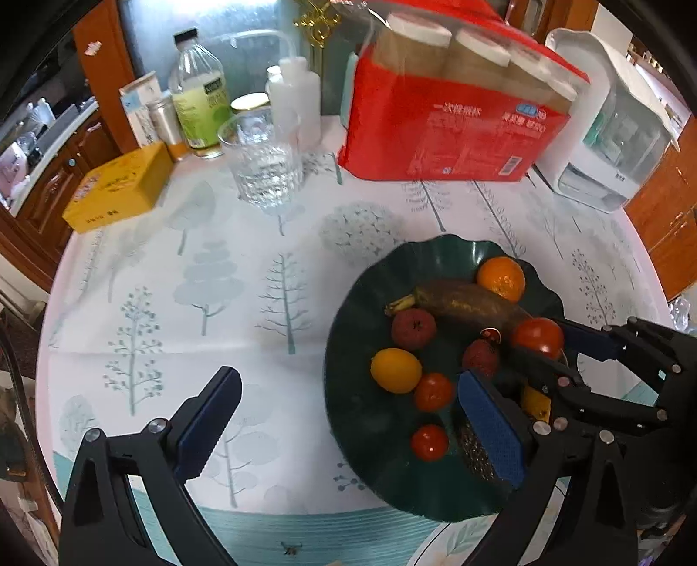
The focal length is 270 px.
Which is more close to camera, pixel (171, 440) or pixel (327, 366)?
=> pixel (171, 440)
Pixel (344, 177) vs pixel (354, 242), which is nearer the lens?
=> pixel (354, 242)
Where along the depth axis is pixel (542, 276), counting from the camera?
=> 252 mm
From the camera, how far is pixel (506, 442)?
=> 65 mm
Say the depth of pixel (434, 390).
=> 170 mm
